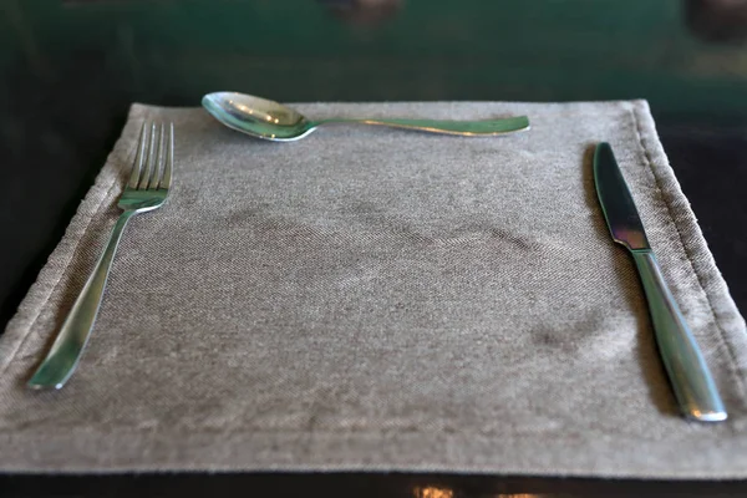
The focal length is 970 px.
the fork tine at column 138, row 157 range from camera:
543 mm
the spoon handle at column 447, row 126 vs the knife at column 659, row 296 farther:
The spoon handle
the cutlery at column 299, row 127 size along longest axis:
189 mm
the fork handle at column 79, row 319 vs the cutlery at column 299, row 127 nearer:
The fork handle
